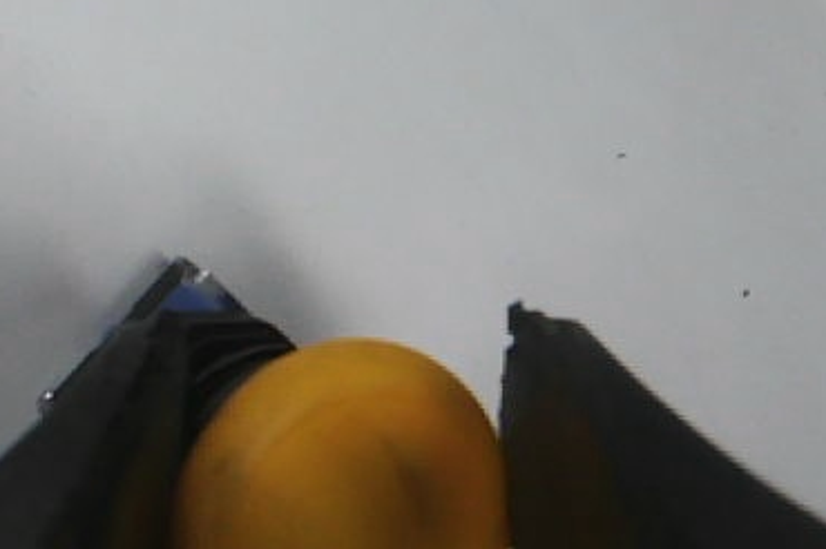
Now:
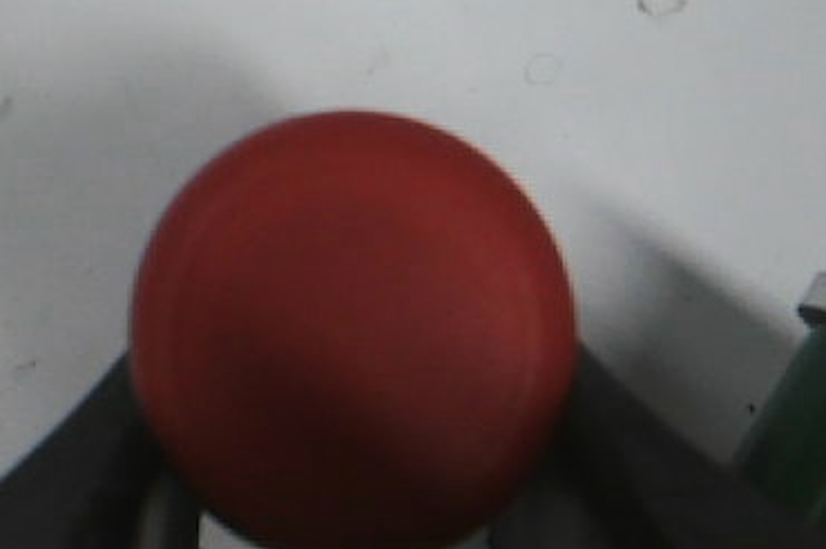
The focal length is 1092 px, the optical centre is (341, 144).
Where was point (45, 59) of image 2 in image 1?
hidden
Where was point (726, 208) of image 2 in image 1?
out of view
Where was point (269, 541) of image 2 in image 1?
on the gripper
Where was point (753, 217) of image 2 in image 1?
out of view
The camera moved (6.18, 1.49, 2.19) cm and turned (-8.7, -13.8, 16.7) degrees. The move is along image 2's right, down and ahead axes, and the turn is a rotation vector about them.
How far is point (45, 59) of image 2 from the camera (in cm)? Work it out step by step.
In image 1: hidden, so can't triangulate
Estimated depth ≈ 16.2 cm
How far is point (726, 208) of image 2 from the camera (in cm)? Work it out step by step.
In image 1: out of view, so can't triangulate
Estimated depth ≈ 18.6 cm
